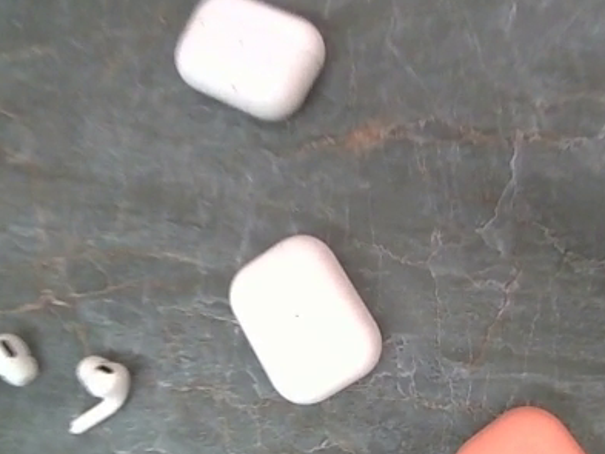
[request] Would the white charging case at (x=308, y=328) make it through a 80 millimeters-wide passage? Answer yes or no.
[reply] yes
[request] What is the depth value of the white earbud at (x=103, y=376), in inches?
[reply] Approximately 9.1 inches.
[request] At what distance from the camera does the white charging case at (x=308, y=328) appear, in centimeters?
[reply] Depth: 21.8 centimeters.
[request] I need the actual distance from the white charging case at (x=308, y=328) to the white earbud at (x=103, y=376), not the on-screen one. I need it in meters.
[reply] ~0.084 meters
